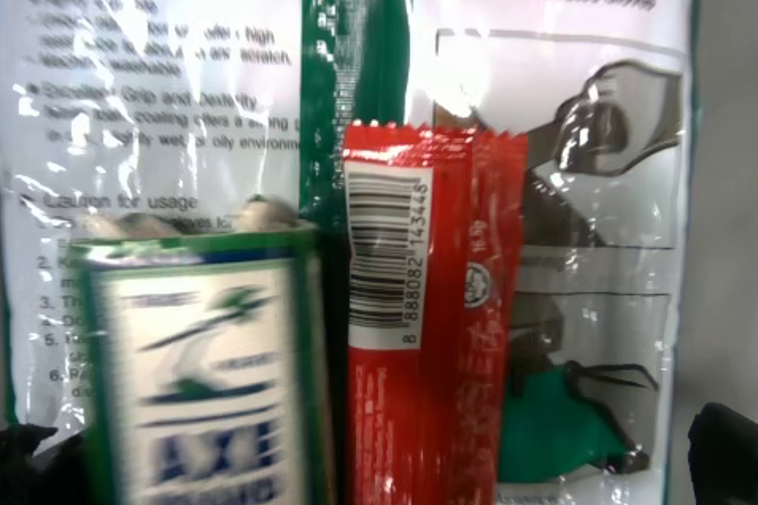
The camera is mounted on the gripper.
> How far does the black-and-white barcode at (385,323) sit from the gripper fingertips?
Something like 2.3 centimeters.
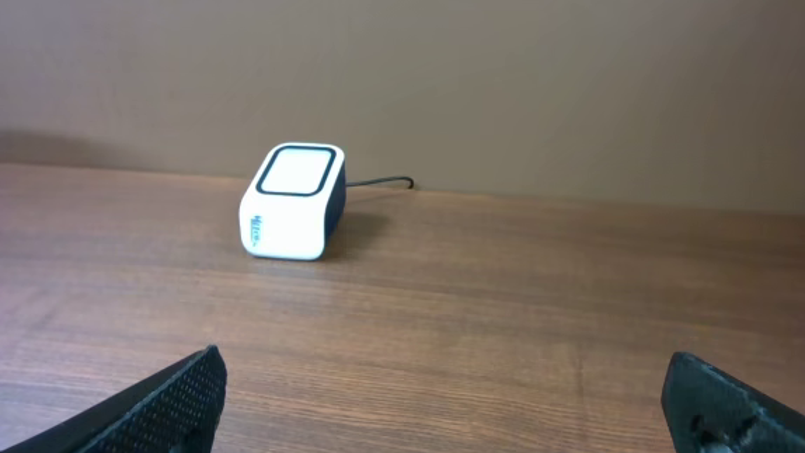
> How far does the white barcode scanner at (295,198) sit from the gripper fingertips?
Something like 39.1 centimeters.
